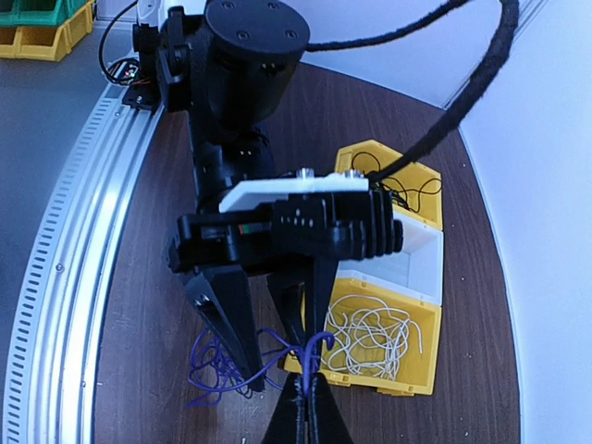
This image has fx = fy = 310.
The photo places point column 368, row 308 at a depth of 16 inches.
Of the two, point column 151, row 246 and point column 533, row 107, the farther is point column 533, row 107.
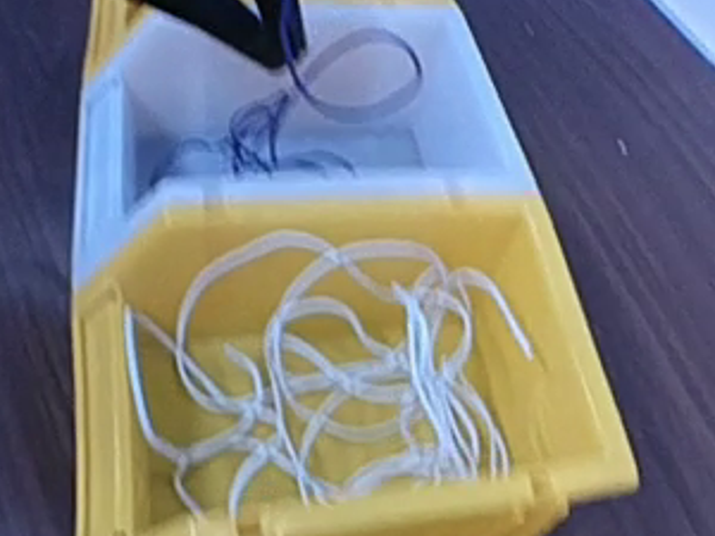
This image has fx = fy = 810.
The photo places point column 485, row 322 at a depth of 12 inches.
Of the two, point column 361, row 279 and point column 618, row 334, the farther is point column 618, row 334.
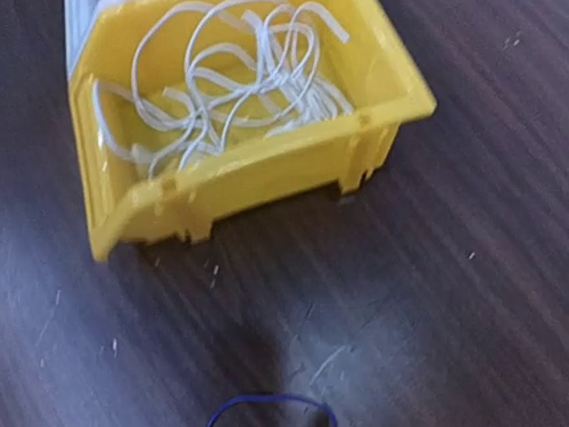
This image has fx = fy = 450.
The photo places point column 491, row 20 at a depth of 12 inches.
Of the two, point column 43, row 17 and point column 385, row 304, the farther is point column 43, row 17.
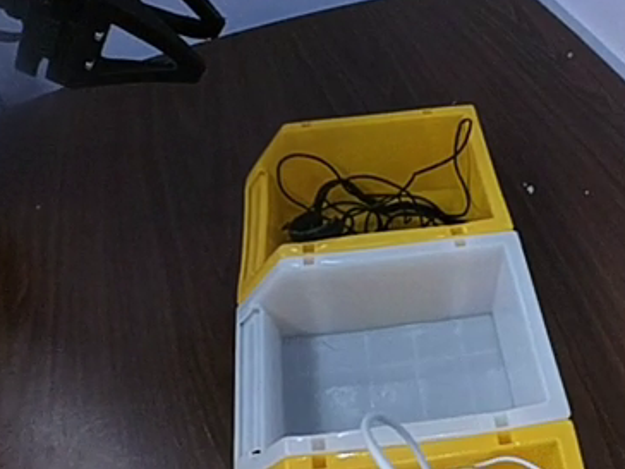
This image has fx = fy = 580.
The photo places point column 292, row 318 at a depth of 15 inches.
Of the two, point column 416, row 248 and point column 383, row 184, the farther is point column 383, row 184.
